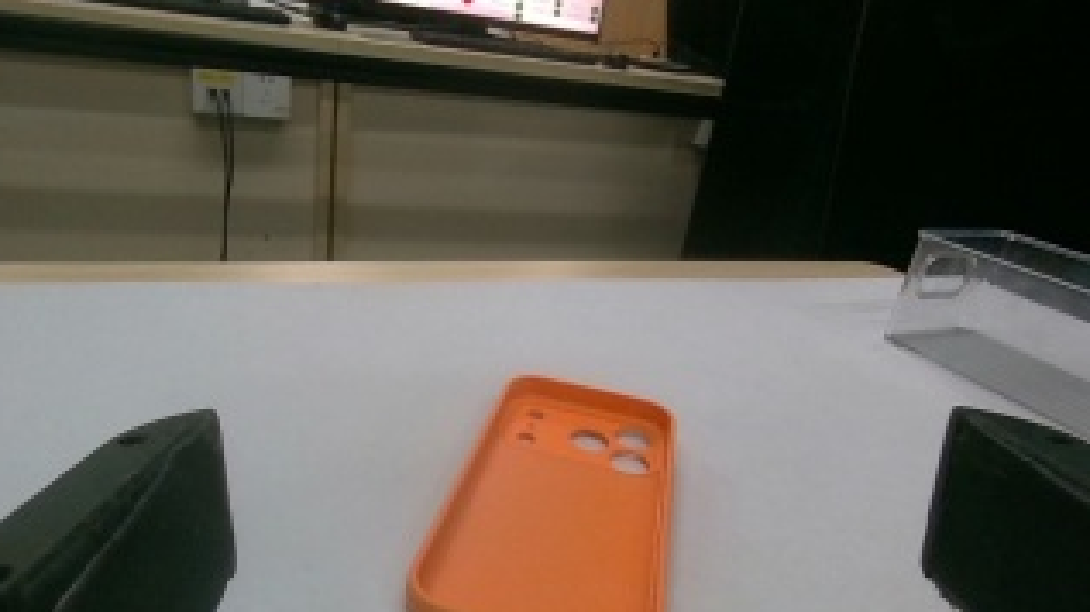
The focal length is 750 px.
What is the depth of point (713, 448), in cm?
32.8
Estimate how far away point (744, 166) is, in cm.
145.7
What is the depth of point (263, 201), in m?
1.439
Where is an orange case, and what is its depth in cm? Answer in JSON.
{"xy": [538, 579], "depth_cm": 23.7}
